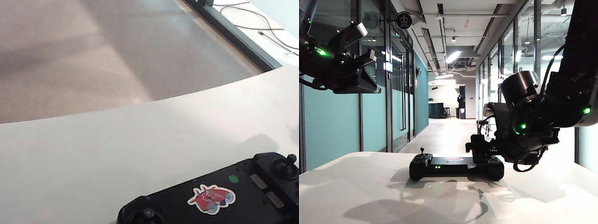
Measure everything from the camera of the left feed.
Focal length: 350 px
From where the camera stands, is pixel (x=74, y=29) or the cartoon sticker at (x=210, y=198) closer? the cartoon sticker at (x=210, y=198)
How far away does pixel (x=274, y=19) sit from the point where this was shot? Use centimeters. 180.8 centimeters
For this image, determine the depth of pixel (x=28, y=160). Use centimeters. 37.6 centimeters
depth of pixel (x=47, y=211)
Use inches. 13.2 inches
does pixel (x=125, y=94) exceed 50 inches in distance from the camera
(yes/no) yes
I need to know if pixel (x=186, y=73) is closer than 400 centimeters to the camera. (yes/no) yes
